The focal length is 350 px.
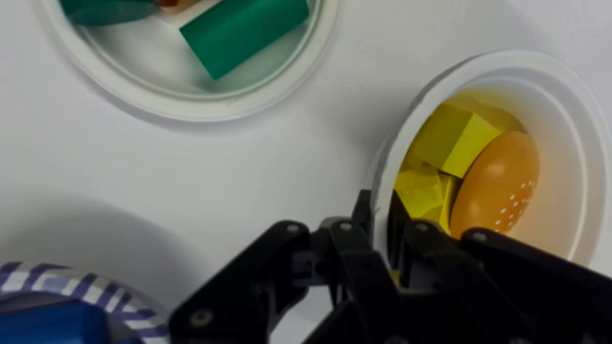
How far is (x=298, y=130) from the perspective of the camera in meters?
0.210

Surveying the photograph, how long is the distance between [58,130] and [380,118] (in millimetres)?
182

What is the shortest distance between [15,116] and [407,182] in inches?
8.03

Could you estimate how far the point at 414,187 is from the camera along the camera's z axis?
0.539ft

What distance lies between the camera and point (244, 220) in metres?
0.211

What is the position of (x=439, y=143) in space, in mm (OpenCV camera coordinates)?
(60, -14, 161)

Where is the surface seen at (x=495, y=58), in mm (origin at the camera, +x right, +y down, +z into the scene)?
(74, -46, 139)

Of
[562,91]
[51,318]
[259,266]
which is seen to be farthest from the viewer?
[51,318]

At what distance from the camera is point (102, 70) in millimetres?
179

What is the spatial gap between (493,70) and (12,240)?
0.254 metres

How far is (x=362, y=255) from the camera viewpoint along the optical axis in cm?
10.2

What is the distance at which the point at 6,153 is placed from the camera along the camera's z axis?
0.185m

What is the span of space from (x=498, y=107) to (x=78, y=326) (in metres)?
0.239

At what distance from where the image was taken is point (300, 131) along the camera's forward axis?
21.0 cm

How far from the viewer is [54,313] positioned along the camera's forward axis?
0.594ft

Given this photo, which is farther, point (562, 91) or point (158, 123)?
point (158, 123)

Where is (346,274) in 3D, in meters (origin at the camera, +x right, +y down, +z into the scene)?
(0.011, 0.028, 0.096)

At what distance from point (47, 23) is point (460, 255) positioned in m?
0.219

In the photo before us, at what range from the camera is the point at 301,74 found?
0.196 m

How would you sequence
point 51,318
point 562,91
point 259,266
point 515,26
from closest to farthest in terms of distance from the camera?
point 259,266 < point 562,91 < point 51,318 < point 515,26

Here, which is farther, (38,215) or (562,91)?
(38,215)

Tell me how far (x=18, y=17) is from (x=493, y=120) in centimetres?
24.3
